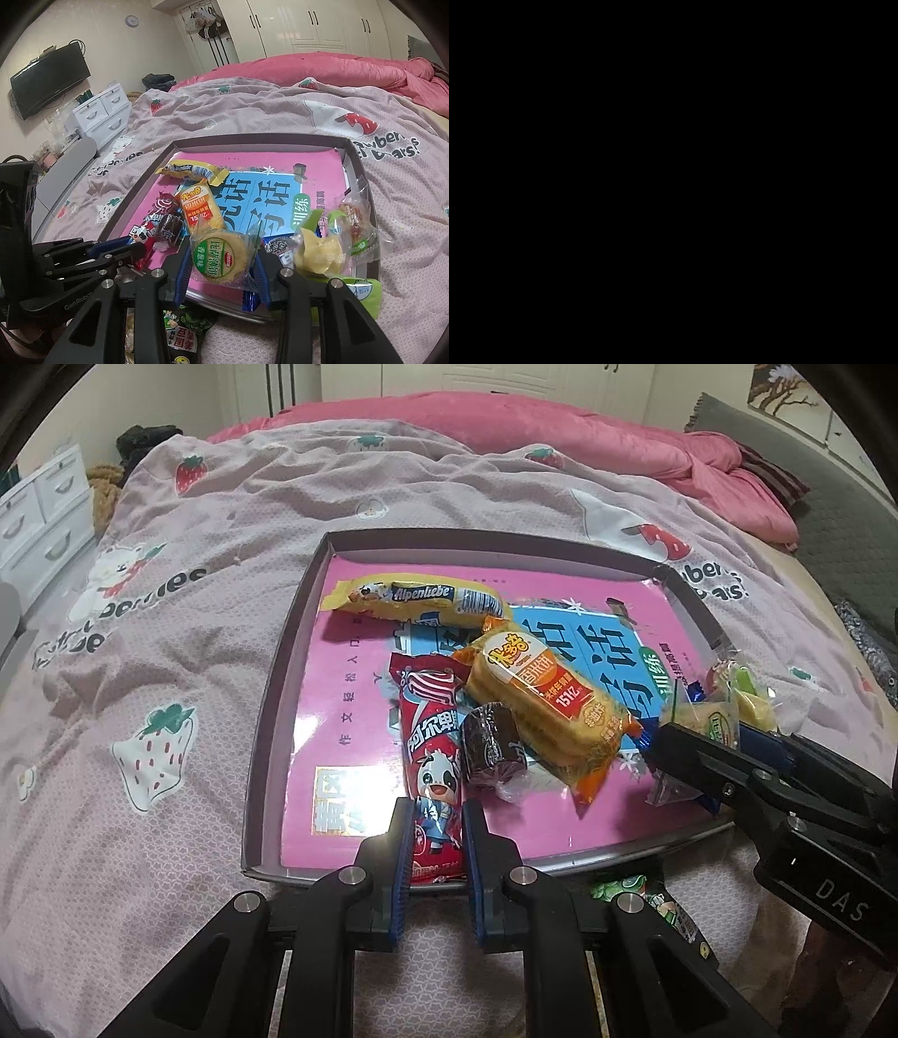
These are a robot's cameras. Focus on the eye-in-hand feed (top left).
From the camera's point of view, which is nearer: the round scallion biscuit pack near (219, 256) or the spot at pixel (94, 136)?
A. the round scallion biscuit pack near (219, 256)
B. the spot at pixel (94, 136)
A
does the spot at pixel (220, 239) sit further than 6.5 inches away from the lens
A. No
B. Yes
A
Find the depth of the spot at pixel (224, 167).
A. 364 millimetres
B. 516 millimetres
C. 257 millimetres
C
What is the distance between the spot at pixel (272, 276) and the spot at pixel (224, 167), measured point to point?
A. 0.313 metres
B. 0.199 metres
B
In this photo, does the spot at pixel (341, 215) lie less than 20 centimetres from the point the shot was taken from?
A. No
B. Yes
B
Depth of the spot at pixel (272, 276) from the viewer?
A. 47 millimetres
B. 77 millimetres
B
